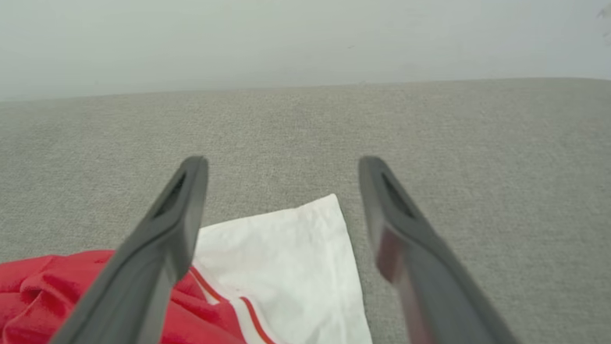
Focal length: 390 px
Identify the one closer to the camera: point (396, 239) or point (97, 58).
point (396, 239)
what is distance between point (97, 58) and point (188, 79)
~17.1 centimeters
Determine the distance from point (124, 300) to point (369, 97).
~39.3 centimeters
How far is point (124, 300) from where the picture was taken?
~6.5 centimeters
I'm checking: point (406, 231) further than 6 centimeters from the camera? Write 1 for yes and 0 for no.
1
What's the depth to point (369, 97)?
~42.9 centimeters
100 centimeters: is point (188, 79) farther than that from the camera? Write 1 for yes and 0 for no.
0
